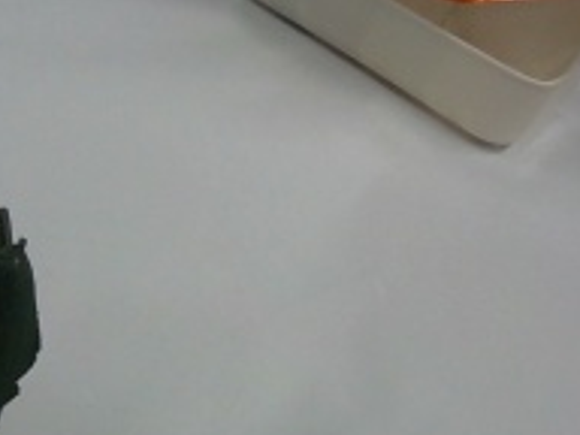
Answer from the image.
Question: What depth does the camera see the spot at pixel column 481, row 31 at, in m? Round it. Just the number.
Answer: 0.48

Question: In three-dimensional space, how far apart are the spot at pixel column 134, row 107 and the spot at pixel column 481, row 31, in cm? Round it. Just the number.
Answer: 29

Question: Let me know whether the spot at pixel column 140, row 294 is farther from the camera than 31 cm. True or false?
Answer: false

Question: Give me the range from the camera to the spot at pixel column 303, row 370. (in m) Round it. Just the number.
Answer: 0.23

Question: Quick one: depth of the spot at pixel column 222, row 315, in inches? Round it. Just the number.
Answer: 9

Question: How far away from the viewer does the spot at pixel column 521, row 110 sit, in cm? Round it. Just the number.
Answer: 37

